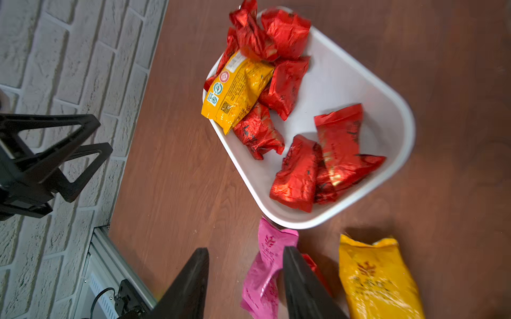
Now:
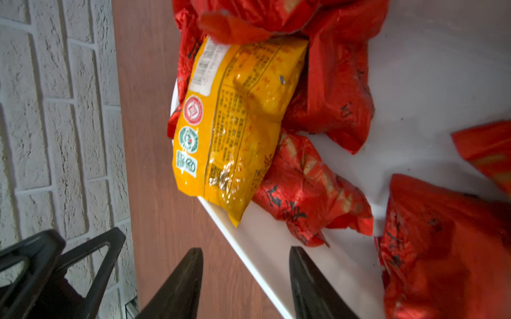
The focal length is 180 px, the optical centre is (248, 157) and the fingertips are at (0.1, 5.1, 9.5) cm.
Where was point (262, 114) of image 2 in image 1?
[251, 88]
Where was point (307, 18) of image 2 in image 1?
[275, 58]
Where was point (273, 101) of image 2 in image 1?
[257, 84]
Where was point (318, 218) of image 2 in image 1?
[262, 140]
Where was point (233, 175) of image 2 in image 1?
[232, 108]
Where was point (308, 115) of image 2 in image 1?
[268, 96]
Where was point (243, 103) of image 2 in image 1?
[245, 79]
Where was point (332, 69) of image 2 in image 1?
[281, 80]
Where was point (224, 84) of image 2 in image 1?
[240, 70]
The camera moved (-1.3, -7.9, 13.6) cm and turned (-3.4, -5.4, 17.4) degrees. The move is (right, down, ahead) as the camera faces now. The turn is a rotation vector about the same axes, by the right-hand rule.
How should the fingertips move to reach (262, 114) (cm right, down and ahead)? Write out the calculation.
Same point in image 1: (251, 88)
Lens distortion: small, but non-square pixels can throw off triangulation
Depth ≈ 9.8 cm
Right of the camera = (x - centre x) · depth / focal length = (262 - 248) · 9.8 / 180 = 0.8 cm
Down from the camera = (y - centre y) · depth / focal length = (114 - 157) · 9.8 / 180 = -2.3 cm
From the fingertips = (right, down, depth) - fingertips = (0.8, -2.3, 9.8) - (0.1, 5.1, 9.5) = (0.7, -7.4, 0.3) cm
Between the fingers? no
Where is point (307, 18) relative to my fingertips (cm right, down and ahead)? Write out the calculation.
Same point in image 1: (275, 58)
Lens distortion: small, but non-square pixels can throw off triangulation
Depth ≈ 8.2 cm
Right of the camera ≈ 2.7 cm
Down from the camera ≈ -6.0 cm
From the fingertips = (right, down, depth) - fingertips = (2.7, -6.0, 8.2) - (0.1, 5.1, 9.5) = (2.6, -11.1, -1.3) cm
Between the fingers? no
